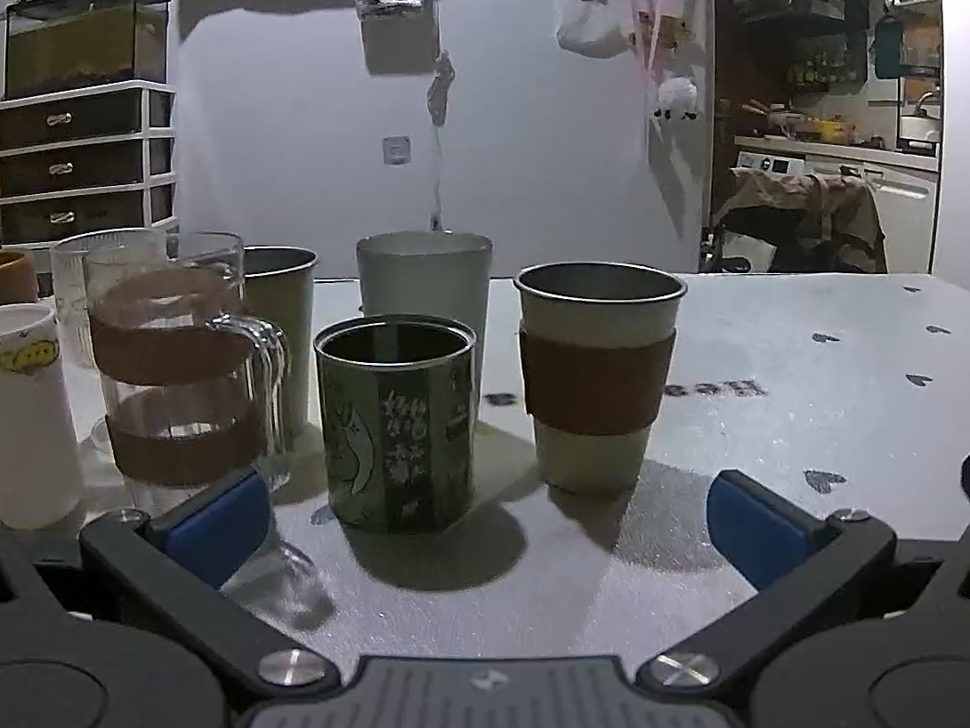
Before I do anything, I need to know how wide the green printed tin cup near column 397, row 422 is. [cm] About 6.9 centimetres.
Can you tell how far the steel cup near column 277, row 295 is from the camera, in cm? Its depth is about 34.2 centimetres.
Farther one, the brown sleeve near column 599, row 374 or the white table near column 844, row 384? The white table is more distant.
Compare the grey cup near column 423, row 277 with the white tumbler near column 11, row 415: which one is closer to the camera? The white tumbler, I think.
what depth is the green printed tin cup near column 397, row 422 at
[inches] Estimated at 11.0 inches.
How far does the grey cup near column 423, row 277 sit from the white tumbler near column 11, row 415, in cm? Approximately 22.1 centimetres.
